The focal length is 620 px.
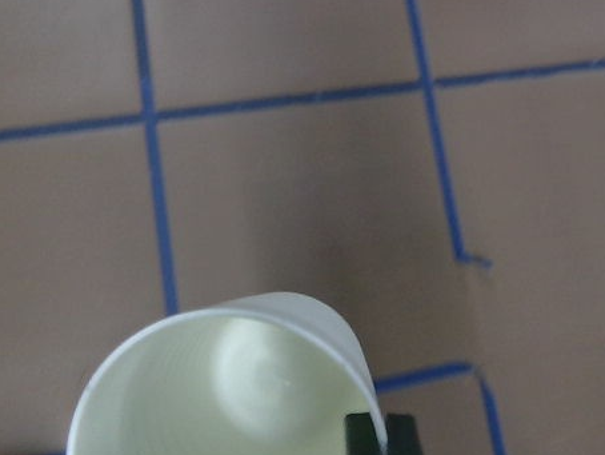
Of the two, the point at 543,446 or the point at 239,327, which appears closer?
the point at 239,327

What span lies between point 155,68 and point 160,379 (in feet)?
1.185

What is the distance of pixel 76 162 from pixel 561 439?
43.8cm

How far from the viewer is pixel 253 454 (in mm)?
210

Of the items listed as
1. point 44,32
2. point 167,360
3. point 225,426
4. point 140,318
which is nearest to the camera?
point 167,360

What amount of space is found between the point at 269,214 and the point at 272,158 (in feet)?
0.148

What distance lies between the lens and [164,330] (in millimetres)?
177

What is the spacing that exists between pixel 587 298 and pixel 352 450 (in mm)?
428

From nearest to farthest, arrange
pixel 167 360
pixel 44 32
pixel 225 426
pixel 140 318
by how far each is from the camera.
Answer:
pixel 167 360 → pixel 225 426 → pixel 140 318 → pixel 44 32

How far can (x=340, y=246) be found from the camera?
0.493 metres

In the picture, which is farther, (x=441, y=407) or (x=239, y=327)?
(x=441, y=407)

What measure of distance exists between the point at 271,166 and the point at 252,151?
19 mm

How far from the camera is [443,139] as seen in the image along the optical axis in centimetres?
50.6

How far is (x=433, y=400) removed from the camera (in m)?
0.477

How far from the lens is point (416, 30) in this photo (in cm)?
51.6

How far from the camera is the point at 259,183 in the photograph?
19.44 inches

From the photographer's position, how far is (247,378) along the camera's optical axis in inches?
8.72

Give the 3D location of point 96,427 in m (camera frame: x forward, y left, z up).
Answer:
(0.164, 0.053, -0.052)

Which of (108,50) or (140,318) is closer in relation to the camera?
(140,318)

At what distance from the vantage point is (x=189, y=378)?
0.681 feet

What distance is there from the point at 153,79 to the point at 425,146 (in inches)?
8.84

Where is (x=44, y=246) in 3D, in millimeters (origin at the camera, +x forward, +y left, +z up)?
(473, 191, -14)

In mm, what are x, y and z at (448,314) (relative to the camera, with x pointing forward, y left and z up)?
(490, -117, -70)
